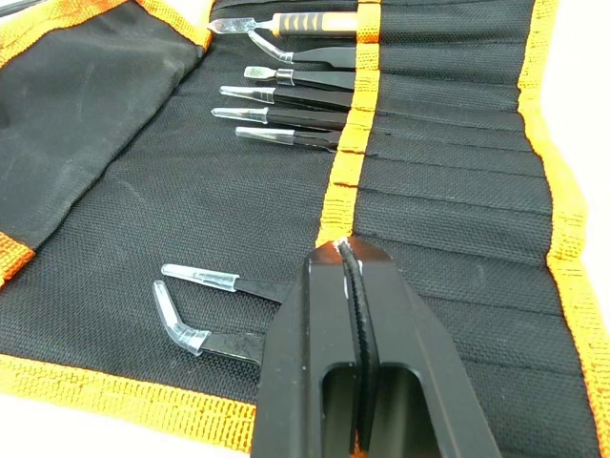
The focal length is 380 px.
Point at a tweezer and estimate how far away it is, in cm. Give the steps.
Location: (322, 80)
Edges: (244, 75), (353, 81)
Span in the image = √((353 - 244)² + (81 - 75)²) = 109 px
Actual span ≈ 5.0 cm
Depth = focal length · actual span / span in the image = 380 · 5.0 / 109 = 17.4 cm
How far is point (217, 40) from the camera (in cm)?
18.9
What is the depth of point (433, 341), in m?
0.062
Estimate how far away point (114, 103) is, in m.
0.159
